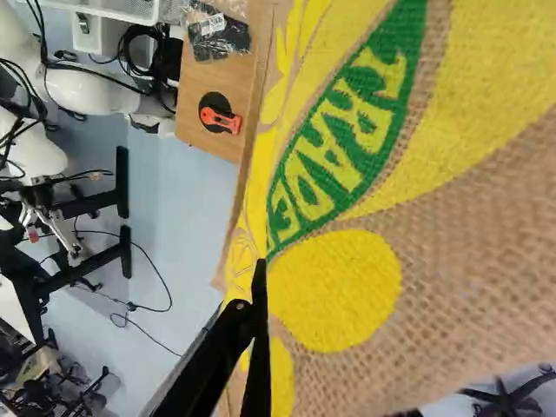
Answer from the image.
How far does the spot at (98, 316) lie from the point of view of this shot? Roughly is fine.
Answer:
about 233 cm
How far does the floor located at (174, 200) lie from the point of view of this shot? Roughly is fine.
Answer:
about 150 cm
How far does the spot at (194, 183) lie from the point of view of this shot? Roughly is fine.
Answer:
about 141 cm
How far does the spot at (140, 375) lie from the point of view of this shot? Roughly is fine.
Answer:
about 254 cm
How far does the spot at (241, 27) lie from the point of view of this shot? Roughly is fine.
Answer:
about 43 cm
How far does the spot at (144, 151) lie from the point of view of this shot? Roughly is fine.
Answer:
about 142 cm
